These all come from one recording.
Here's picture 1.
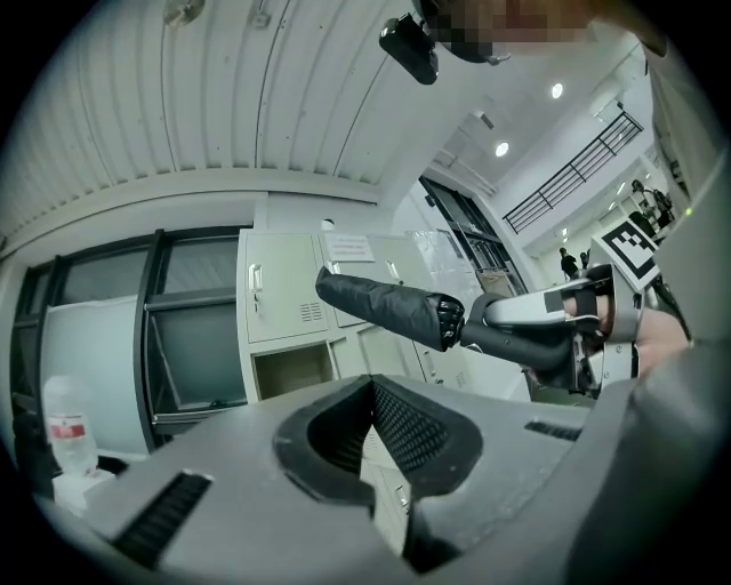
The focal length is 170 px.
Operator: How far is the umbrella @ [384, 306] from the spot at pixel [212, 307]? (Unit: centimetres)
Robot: 143.4 cm
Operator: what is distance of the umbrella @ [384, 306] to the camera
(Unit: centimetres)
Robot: 20.3 cm
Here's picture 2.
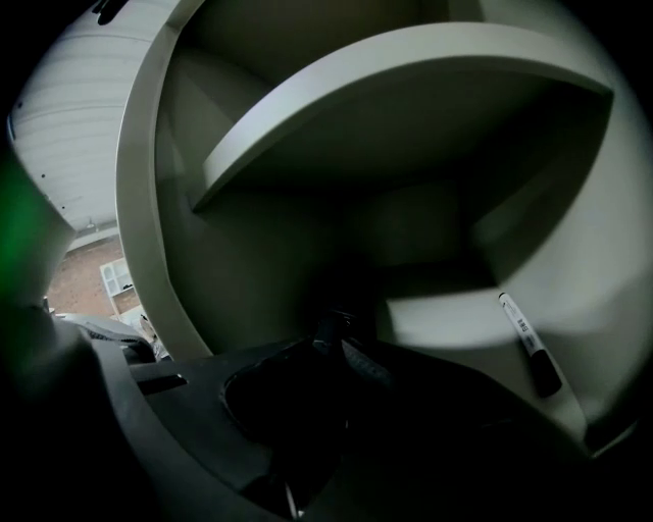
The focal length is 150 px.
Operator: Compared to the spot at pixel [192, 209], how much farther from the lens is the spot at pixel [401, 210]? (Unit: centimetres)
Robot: 22.7 cm
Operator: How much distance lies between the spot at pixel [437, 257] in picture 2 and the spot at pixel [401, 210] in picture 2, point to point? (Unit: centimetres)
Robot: 14.2 cm
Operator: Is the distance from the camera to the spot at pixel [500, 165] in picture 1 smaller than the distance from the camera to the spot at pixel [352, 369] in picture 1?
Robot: No
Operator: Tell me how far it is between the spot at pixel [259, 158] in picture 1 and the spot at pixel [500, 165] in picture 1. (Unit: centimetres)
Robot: 670.4 cm
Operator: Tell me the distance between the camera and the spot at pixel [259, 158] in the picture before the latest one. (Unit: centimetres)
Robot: 109.2 cm
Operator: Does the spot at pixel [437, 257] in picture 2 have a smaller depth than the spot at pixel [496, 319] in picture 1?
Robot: No
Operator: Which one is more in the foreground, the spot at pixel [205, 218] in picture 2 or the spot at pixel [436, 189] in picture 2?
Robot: The spot at pixel [205, 218] in picture 2
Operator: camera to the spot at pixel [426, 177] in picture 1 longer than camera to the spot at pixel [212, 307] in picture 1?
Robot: Yes
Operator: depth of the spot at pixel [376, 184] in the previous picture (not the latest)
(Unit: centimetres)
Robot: 173.6 cm
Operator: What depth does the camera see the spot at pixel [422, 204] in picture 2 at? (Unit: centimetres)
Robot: 31.1 cm
